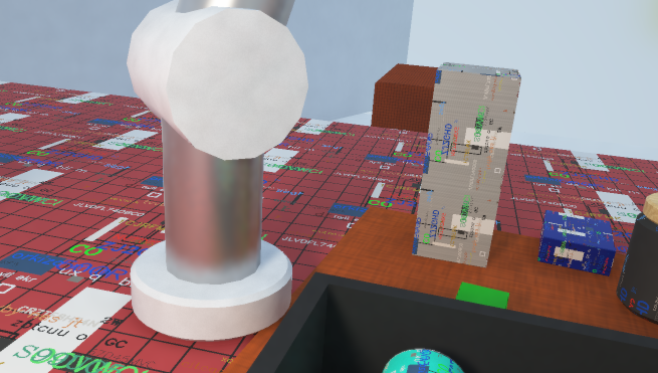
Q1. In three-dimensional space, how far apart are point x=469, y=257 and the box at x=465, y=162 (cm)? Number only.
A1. 9.8

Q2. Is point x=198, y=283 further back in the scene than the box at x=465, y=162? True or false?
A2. False.

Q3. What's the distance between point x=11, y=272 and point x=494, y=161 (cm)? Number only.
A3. 44.5

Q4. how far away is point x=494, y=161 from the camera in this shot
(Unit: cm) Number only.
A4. 54.2

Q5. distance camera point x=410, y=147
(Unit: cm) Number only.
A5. 102.1

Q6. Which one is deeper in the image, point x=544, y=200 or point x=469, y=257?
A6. point x=544, y=200

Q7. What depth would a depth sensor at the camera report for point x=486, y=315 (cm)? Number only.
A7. 34.3

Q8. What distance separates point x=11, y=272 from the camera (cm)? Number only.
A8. 50.5

